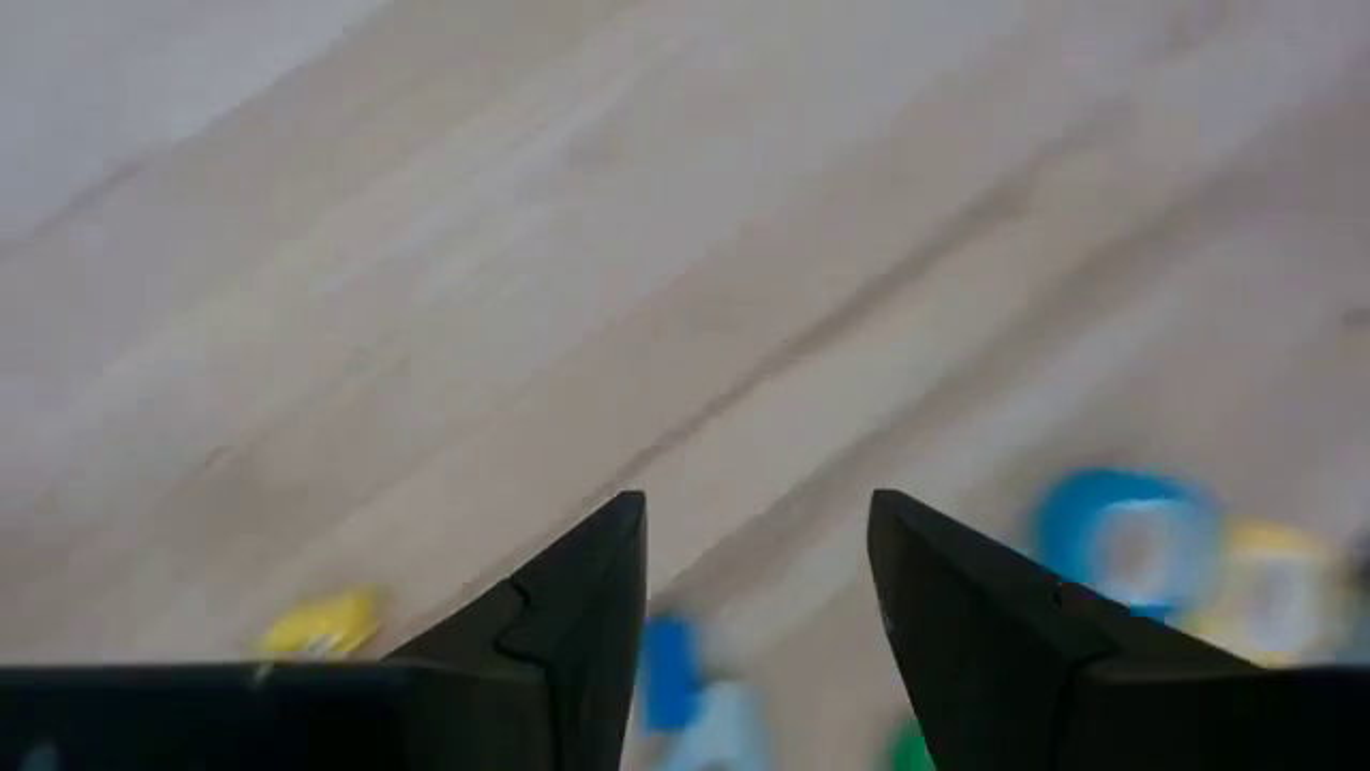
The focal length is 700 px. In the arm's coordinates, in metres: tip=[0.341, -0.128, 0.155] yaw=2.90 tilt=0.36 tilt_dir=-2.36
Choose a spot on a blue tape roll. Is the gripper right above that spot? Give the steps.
Blue tape roll: pixel (1105, 502)
Going straight down, the gripper lands at: (638, 424)
Gap right in the picture ≈ 0.179 m
Gap up in the picture ≈ -0.031 m
Picture right, in the arm's axes = (cos(yaw), sin(yaw)) = (cos(2.90), sin(2.90)) = (-0.971, 0.239)
Picture up, in the arm's axes = (-sin(yaw), cos(yaw)) = (-0.239, -0.971)
Move = gap right × picture right + gap up × picture up = 0.179 × (-0.971, 0.239) + (-0.031) × (-0.239, -0.971) = (-0.166, 0.073) m
New position = tip + move = (0.341, -0.128) + (-0.166, 0.073) = (0.175, -0.055) m
Length of the move = √((-0.166)² + 0.073²) = 0.181 m
Lined up (within 0.02 m)? 0.181 ≥ 0.02, so no
